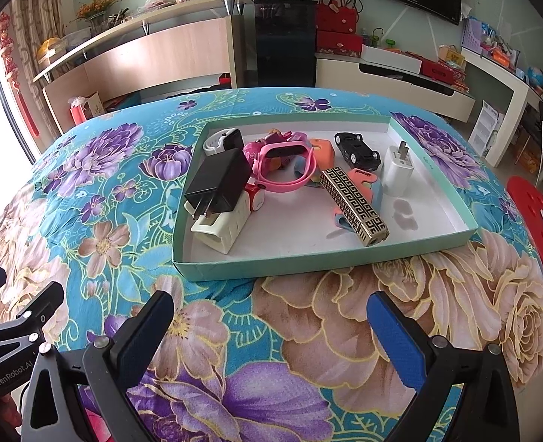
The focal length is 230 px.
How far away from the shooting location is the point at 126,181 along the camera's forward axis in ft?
0.885

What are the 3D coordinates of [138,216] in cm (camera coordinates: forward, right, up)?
(22.8, -14.9, 0.6)

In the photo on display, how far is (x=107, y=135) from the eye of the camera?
370mm

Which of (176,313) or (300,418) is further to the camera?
(176,313)

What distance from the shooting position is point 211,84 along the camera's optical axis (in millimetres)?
1423

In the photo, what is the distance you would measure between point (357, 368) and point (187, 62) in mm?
1638

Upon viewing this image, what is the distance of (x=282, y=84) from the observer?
1166 millimetres

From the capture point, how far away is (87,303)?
0.157 m

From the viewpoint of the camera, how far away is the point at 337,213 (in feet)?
0.651

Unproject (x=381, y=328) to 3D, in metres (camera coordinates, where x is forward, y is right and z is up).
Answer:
(0.087, 0.050, -0.048)

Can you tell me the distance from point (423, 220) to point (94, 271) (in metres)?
0.349

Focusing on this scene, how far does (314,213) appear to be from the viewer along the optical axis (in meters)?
0.219

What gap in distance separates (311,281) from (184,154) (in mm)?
246

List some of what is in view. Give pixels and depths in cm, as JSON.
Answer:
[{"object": "shallow teal tray", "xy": [307, 266], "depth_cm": 17.1}, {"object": "black toy car", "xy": [356, 149], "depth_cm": 24.5}, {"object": "white charger", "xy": [397, 170], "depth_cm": 20.6}, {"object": "pink watch", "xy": [285, 164], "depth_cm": 25.8}, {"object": "gold patterned bar", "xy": [354, 205], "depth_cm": 17.6}, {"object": "black plug adapter", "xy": [219, 181], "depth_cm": 16.7}]

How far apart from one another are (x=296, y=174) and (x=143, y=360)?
0.217 m

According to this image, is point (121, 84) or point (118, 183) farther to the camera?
point (121, 84)

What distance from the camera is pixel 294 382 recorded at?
0.127 meters
